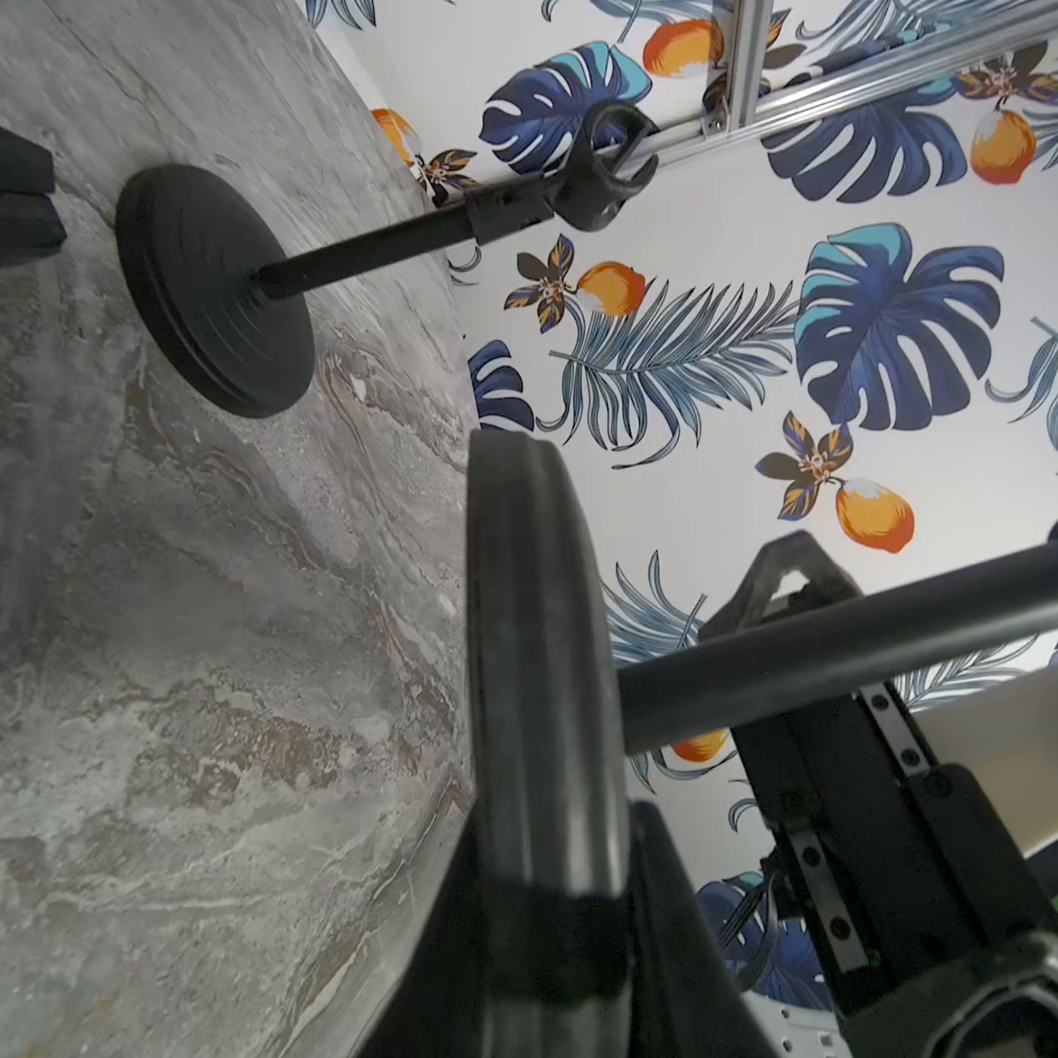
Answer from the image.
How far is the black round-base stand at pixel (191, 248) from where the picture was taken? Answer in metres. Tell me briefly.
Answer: 0.259m from the camera.
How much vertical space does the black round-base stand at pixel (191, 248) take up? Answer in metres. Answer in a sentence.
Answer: It stands 0.020m high.
